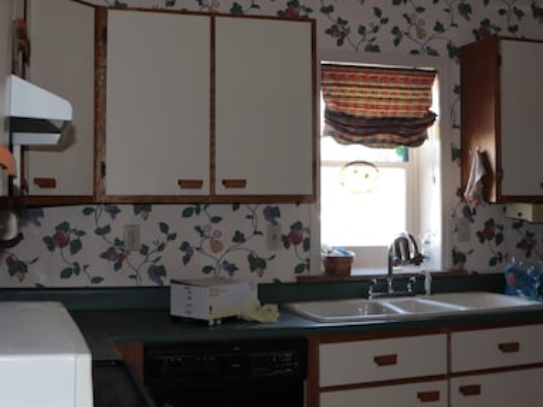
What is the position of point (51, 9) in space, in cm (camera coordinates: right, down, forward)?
(-77, -68, 255)

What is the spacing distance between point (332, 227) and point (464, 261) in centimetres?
69

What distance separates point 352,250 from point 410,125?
2.20 feet

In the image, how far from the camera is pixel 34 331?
1084 mm

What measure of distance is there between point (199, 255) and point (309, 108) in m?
0.80

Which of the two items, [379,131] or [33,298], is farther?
[379,131]

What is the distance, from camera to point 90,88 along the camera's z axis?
8.96 feet

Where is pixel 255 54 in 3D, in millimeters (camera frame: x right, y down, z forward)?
(-63, -601, 2939)

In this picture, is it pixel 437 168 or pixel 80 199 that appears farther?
pixel 437 168

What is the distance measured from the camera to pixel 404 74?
140 inches

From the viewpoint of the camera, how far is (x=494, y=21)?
12.2 feet

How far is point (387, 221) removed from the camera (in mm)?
3680

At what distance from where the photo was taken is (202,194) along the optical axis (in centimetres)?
288

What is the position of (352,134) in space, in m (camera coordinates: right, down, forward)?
(0.38, -0.33, 3.48)

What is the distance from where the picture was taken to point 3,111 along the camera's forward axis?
1087 mm

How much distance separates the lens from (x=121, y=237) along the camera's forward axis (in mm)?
3109

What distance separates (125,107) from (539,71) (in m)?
1.95

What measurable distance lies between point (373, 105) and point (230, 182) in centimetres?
97

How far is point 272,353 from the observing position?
2.62m

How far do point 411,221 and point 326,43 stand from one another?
1.01 m

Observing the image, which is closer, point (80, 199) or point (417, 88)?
point (80, 199)
